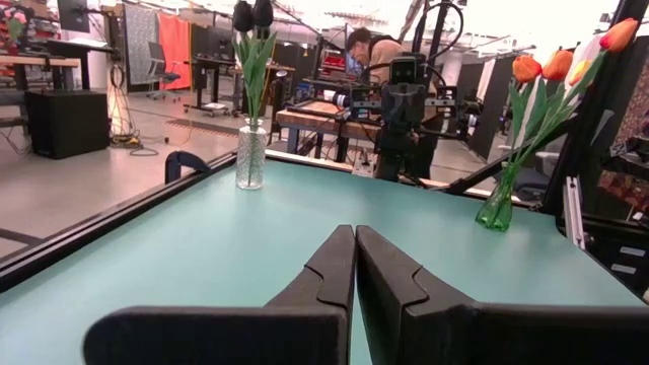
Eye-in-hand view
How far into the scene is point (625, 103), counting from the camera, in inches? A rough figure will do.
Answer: 106 inches
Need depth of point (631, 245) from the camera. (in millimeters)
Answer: 682 millimeters
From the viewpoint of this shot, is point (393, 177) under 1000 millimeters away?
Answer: yes
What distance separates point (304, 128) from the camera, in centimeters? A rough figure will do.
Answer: 180 centimeters
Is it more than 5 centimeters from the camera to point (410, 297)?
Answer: yes
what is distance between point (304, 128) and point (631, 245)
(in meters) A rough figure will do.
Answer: 1.42 meters
